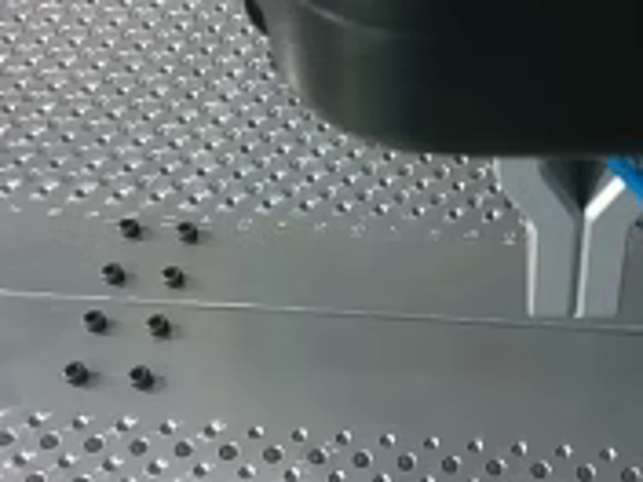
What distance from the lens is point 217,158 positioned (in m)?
0.627

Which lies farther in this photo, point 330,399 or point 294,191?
point 294,191

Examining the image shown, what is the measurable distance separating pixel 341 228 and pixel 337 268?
0.091ft

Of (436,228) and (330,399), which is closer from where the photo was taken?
(330,399)

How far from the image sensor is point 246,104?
2.149 feet

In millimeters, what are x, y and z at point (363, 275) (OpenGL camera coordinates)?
(21, -18, -564)

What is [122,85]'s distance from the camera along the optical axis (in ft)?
2.211

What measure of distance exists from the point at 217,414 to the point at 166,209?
0.133m

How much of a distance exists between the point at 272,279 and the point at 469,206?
0.364 feet

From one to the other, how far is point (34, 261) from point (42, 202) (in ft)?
0.134

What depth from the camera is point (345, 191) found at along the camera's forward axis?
1.979ft

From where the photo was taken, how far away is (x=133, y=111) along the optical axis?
0.659 meters

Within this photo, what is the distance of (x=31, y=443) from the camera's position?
52.1 cm

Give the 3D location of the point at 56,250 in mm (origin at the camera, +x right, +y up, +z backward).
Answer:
(-133, -5, -595)

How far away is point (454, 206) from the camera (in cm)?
58.8

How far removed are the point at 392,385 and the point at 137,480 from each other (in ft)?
0.392

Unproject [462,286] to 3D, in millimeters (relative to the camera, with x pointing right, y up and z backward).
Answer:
(70, -23, -553)

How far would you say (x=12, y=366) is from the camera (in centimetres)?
55.0

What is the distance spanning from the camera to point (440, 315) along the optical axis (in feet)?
1.779

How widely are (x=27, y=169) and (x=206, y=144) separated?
0.313ft

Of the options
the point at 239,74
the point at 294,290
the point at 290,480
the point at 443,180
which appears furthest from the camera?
the point at 239,74

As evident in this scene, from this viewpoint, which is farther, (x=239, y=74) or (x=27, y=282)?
(x=239, y=74)

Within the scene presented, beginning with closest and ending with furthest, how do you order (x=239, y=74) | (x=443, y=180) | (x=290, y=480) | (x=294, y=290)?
(x=290, y=480) < (x=294, y=290) < (x=443, y=180) < (x=239, y=74)
